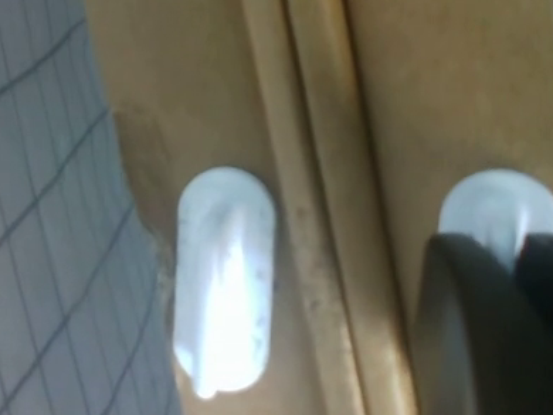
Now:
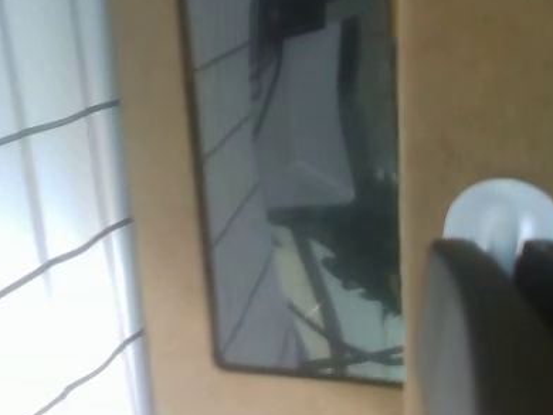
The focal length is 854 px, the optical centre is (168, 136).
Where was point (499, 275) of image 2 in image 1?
on the gripper
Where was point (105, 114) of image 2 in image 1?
out of view
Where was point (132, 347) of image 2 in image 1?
out of view
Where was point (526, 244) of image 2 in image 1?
on the gripper
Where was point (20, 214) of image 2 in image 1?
out of view
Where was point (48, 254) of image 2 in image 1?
out of view
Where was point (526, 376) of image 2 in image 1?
on the gripper
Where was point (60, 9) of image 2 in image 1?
out of view
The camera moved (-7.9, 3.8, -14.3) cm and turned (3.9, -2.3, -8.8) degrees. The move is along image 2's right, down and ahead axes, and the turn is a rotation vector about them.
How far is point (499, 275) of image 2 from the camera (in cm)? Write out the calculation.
Match in image 1: it moves with the camera, so can't triangulate
Depth ≈ 9.5 cm
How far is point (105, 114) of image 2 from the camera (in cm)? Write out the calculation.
Match in image 1: out of view, so can't triangulate
Depth ≈ 34.4 cm
